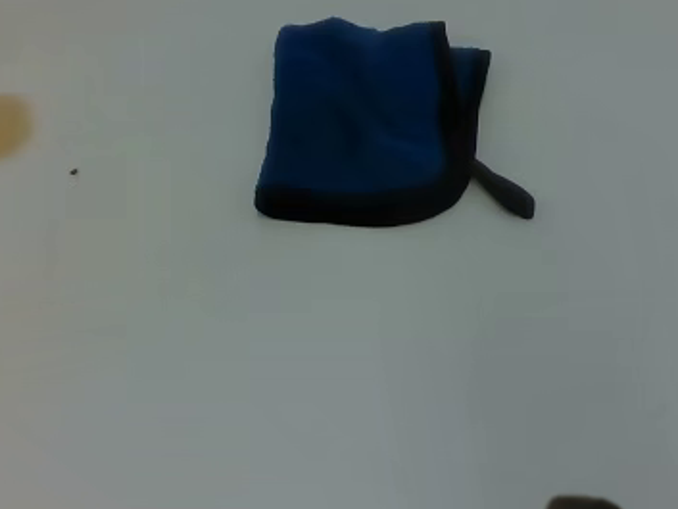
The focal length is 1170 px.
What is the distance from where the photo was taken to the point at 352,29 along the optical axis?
61.8cm

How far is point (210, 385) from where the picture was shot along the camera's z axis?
1.735ft

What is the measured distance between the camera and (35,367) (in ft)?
1.773

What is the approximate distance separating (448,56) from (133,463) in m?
0.260

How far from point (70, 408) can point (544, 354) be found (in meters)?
0.214

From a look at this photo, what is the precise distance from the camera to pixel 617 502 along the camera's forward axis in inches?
19.11

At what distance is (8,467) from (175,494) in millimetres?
76

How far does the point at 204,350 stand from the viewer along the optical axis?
539 millimetres

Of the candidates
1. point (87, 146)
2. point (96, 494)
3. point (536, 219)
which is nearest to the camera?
point (96, 494)

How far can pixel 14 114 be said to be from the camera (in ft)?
2.050

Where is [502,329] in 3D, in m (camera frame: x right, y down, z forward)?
(0.075, 0.034, 0.534)

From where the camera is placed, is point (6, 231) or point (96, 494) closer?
point (96, 494)

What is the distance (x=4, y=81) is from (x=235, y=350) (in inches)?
8.51

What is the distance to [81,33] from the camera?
654 millimetres

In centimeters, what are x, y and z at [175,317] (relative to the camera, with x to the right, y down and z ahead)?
(-7.7, 3.0, 54.9)

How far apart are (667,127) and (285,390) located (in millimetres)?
237

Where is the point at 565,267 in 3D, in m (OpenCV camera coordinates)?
(0.107, 0.006, 0.549)

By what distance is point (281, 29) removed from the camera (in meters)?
0.628

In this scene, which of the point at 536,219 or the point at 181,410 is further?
the point at 536,219

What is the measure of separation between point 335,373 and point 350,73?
0.166 meters

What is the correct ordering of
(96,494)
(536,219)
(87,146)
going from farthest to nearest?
1. (87,146)
2. (536,219)
3. (96,494)

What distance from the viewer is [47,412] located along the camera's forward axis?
528 mm

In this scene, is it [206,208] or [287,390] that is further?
[206,208]
